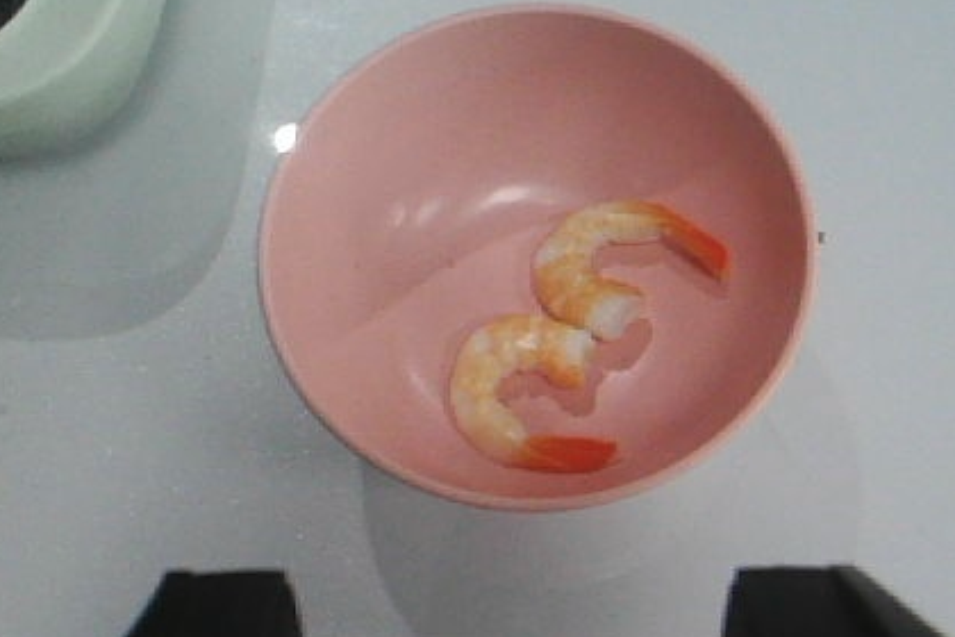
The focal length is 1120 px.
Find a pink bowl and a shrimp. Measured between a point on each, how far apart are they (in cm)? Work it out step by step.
Pink bowl: pixel (496, 121), depth ~ 32.0 cm
Shrimp: pixel (526, 342), depth ~ 31.3 cm
Offset across the image ~ 6.4 cm
Depth offset = 32.0 - 31.3 = 0.7 cm
Distance = sqrt(offset across the image**2 + depth offset**2) = sqrt(6.4**2 + 0.7**2) = 6.4 cm
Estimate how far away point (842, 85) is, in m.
0.359
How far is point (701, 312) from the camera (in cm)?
31.0
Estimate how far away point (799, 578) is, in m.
0.103
